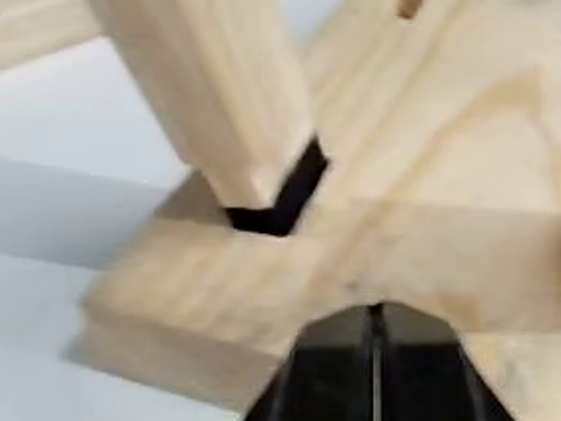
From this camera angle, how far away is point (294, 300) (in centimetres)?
12.5

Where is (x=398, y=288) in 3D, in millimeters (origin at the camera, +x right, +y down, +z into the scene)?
(25, 16, 127)

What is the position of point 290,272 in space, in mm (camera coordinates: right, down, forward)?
(2, 13, 132)

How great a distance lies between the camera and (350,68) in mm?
204

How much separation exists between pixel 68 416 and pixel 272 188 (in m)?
0.064

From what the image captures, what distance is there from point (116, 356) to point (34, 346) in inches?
0.82

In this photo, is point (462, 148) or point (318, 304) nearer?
point (318, 304)

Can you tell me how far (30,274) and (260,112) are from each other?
7.5cm

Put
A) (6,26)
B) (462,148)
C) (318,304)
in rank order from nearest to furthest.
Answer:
1. (318,304)
2. (462,148)
3. (6,26)

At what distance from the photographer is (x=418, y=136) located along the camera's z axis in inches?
6.73

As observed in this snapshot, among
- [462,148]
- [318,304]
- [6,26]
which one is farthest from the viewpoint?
[6,26]

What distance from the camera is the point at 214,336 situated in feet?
0.390

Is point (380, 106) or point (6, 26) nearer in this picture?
point (380, 106)

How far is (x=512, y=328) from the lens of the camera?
0.119 meters

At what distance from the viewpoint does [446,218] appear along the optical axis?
0.144 m

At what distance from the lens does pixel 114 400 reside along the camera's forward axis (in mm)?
129

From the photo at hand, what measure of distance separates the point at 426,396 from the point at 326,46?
0.168 meters

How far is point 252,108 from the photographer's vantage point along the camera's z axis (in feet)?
0.403

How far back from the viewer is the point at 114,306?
0.126 m

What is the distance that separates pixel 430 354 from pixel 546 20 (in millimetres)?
194

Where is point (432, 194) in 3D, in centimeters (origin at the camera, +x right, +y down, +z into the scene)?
(3.8, -0.4, 15.1)

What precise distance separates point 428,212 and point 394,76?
6.8 centimetres
